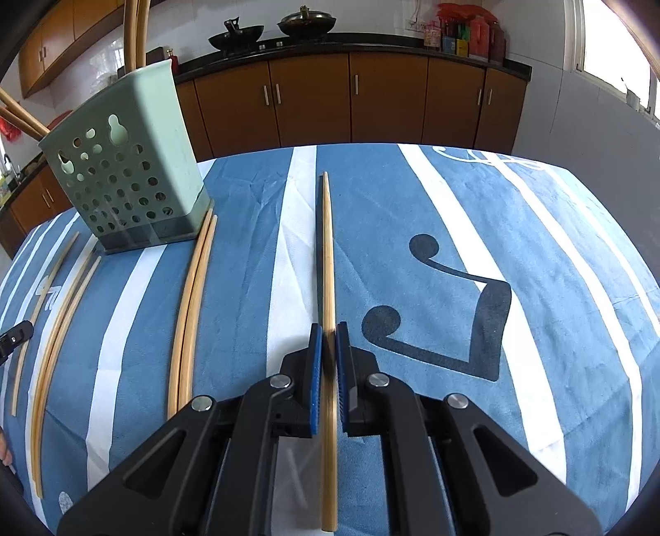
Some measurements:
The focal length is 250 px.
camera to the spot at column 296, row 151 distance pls 275 millimeters.
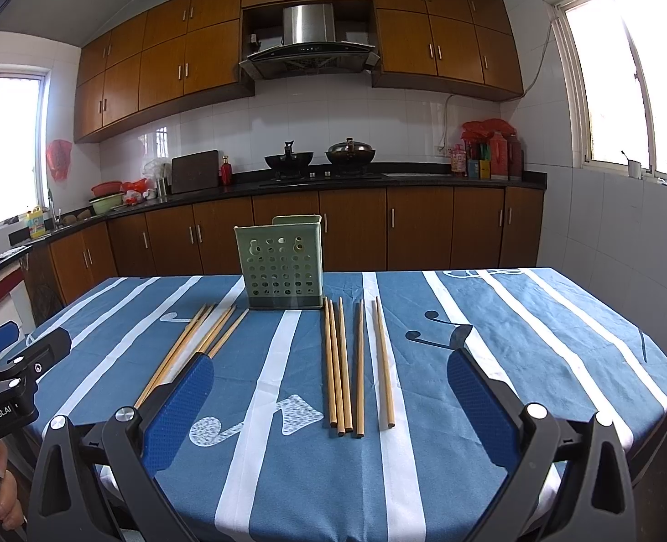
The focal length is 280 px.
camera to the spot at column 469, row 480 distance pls 161 millimeters.
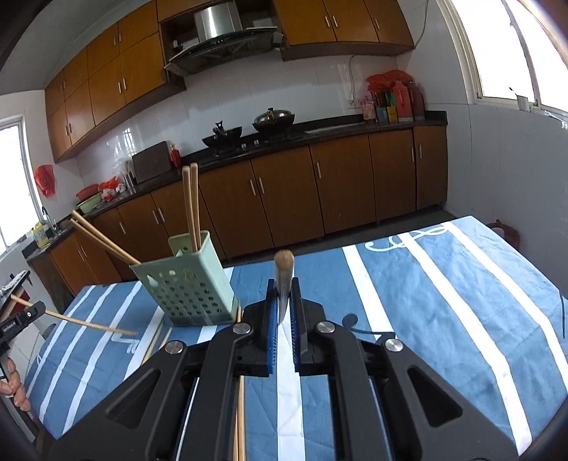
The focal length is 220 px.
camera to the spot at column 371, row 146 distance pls 1286 millimeters.
